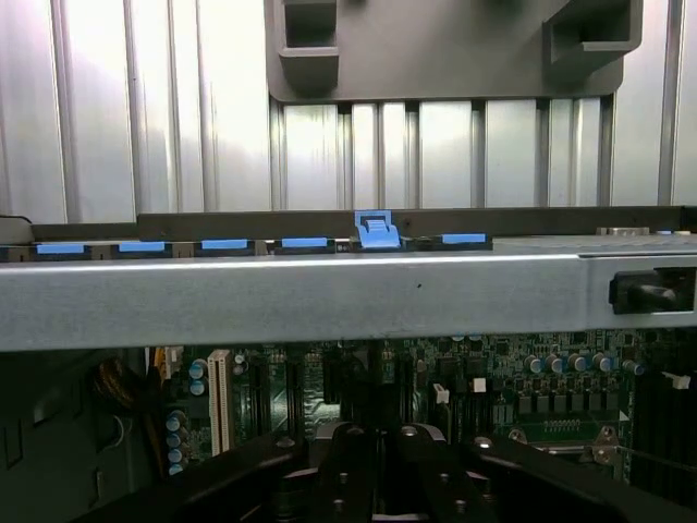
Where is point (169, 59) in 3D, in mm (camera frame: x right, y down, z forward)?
(-102, -119, 244)

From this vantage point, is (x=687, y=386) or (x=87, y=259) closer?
(x=87, y=259)

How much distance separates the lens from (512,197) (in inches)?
10.23

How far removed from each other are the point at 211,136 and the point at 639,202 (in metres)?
0.26

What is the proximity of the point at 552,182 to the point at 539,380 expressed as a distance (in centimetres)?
11.9

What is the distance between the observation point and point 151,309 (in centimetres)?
8.7

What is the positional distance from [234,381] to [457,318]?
182 mm

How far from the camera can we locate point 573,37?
0.788 ft

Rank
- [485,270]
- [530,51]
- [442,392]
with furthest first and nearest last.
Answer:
[530,51] > [442,392] > [485,270]

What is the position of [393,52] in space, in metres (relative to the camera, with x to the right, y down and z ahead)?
(0.027, -0.123, 0.246)

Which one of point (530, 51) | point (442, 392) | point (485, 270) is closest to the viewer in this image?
point (485, 270)

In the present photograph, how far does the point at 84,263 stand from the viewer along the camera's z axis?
90 millimetres

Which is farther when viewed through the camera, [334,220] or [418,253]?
[334,220]

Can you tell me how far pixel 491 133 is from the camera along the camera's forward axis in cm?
25.7

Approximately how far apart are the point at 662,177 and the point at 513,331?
0.804ft

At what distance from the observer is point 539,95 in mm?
252

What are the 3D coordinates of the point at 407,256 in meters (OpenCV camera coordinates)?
(0.013, -0.002, 0.096)

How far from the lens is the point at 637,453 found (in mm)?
255

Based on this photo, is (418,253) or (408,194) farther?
(408,194)

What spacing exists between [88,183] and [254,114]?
0.341ft

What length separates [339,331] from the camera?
0.09 meters

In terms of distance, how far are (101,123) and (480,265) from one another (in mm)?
244

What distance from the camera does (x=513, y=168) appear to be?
0.850ft
